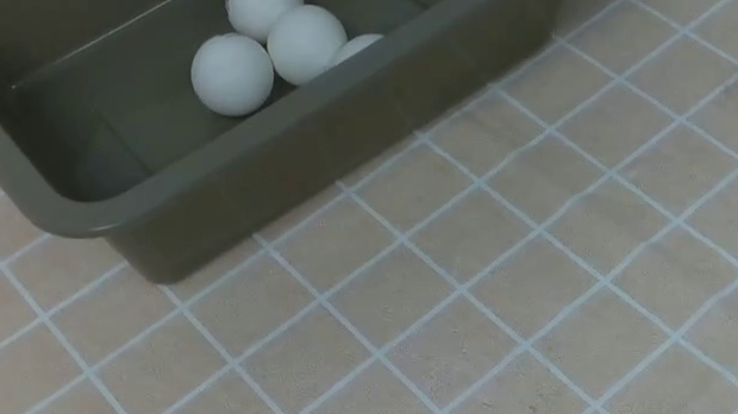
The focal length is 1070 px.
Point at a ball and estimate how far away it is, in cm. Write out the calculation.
Position in the image: (231, 76)
Edge pixels: (191, 74), (273, 74)
Size in pixels = 273 - 191 = 82 px
True size ≈ 3.9 cm
Depth = focal length · true size / size in pixels = 1070 · 3.9 / 82 = 50.9 cm
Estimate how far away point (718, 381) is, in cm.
43.1
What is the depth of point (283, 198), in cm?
48.1
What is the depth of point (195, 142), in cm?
52.7
